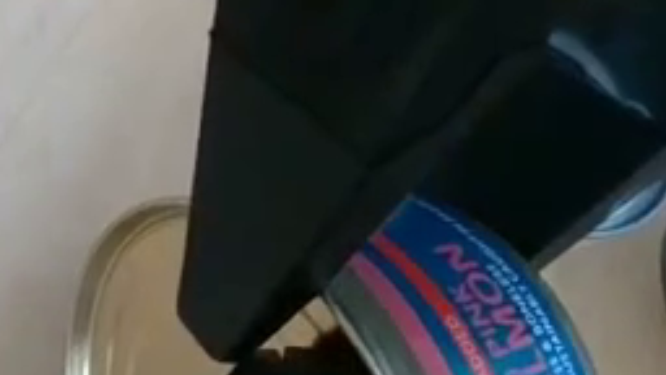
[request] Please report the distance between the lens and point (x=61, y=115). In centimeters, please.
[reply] Approx. 18.0 centimeters
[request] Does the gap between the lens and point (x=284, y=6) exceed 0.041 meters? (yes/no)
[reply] Yes
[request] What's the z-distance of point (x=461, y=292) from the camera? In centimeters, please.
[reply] Approx. 11.1 centimeters
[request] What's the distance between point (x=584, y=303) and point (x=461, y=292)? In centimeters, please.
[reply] Approx. 13.7 centimeters
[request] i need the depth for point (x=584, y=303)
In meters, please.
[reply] Approx. 0.238 meters
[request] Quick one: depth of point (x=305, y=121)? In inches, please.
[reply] Approx. 3.5 inches
